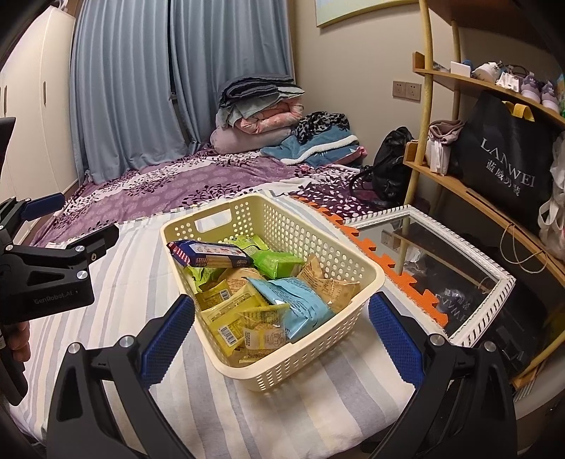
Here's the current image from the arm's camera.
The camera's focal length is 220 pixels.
Query: From this vantage point, how far off is the spot at pixel 320,93? Report lengths in centimeters.
Result: 132.1 centimetres.
Query: What distance separates the green pack at 279,263 from the camera? Report lengths in centimeters.
Result: Looks like 29.7 centimetres.
Query: Which is farther away in this picture, the light blue pack at 300,303 or the cream perforated basket at 357,296?
Result: The more distant is the light blue pack.
Query: How much distance separates the camera from the dark blue checked pack at 208,252? Report lengths in centimeters.
Result: I'd estimate 25.9 centimetres.
Query: What's the extra depth of the spot at pixel 231,78 beyond the spot at pixel 396,70? Report lengths in centimeters.
Result: Close to 67.9 centimetres.
Query: I'm checking: the spot at pixel 376,409 further than 6.8 centimetres from the camera?
Result: yes
Query: What's the camera's distance to the spot at pixel 200,351? Report lengths in centimeters.
Result: 24.0 centimetres or so.
